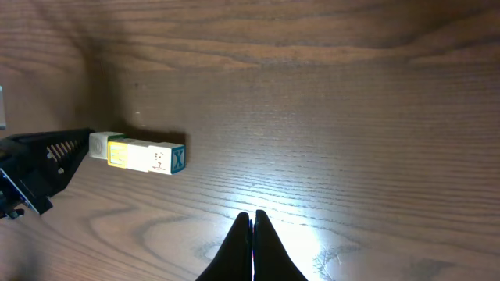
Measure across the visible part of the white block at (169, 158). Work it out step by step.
Physical size ≈ 3.7 cm
Endpoints: (151, 158), (184, 158)
Size in the image = 184 − 151 = 33 px
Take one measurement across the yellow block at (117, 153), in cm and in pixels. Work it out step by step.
Physical size ≈ 3.0 cm
Endpoints: (117, 141), (117, 166)
Size in the image = 166 − 141 = 25 px
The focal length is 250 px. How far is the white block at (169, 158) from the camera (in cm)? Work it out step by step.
Distance = focal length × physical size / size in the image = 250 × 3.7 / 33 = 28.0 cm
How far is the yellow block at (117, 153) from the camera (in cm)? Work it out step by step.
Distance = focal length × physical size / size in the image = 250 × 3.0 / 25 = 30.0 cm
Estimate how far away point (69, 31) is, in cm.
34.3
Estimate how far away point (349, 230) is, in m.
0.256
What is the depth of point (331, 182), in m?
0.256
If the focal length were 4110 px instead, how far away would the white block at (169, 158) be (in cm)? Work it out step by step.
Distance = focal length × physical size / size in the image = 4110 × 3.7 / 33 = 460.8 cm
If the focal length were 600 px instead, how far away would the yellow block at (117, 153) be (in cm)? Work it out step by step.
Distance = focal length × physical size / size in the image = 600 × 3.0 / 25 = 72.0 cm
